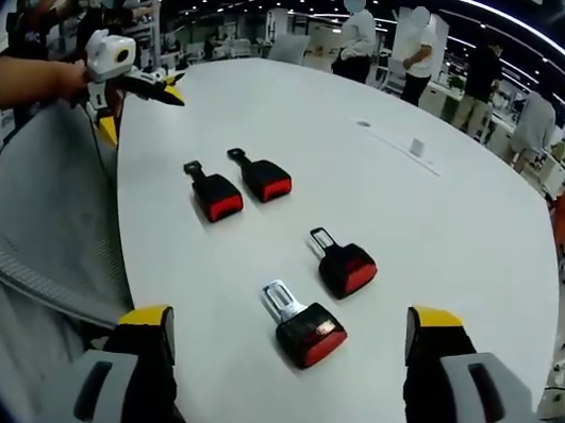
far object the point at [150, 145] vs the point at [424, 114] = point at [424, 114]
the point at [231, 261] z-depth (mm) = 250
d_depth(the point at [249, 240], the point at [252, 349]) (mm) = 96
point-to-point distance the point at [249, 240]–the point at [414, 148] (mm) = 493
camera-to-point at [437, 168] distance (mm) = 490
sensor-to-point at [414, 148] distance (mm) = 504
